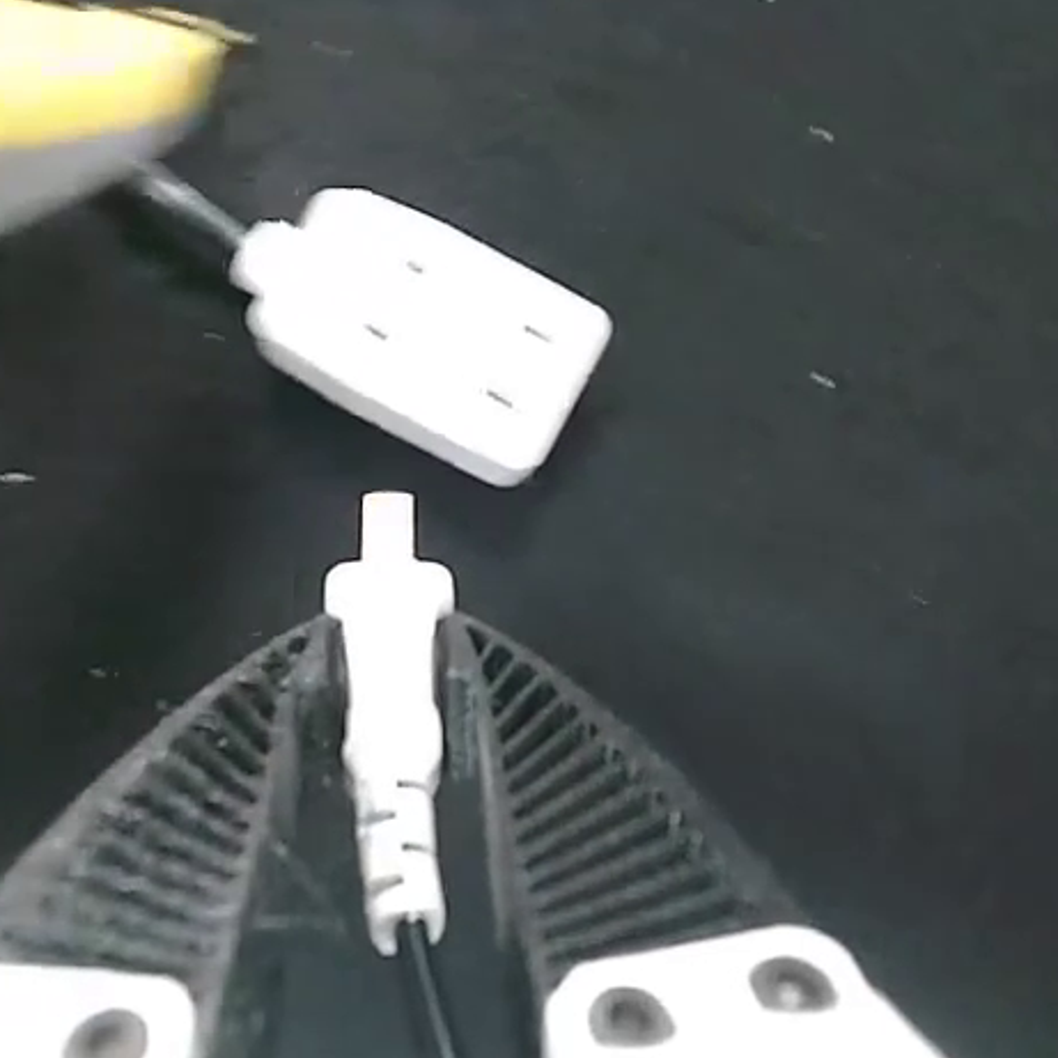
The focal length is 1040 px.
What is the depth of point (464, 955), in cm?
15.1
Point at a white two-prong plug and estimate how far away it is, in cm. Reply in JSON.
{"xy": [386, 666], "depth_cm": 12.6}
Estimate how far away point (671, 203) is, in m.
0.18
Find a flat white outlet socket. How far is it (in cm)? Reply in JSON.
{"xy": [425, 329], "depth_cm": 15.5}
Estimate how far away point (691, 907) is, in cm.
8.5
